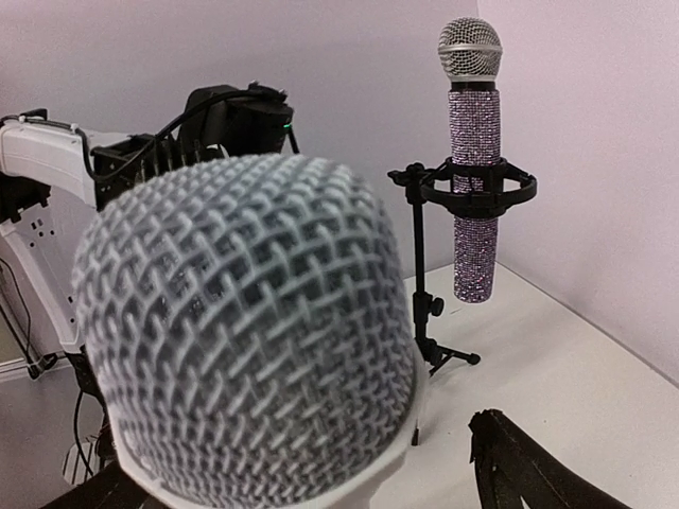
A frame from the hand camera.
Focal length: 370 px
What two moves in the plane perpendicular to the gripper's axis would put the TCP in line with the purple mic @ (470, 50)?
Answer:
10.2 centimeters to the right / 12.2 centimeters up.
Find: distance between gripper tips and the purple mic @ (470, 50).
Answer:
25.5 centimeters.
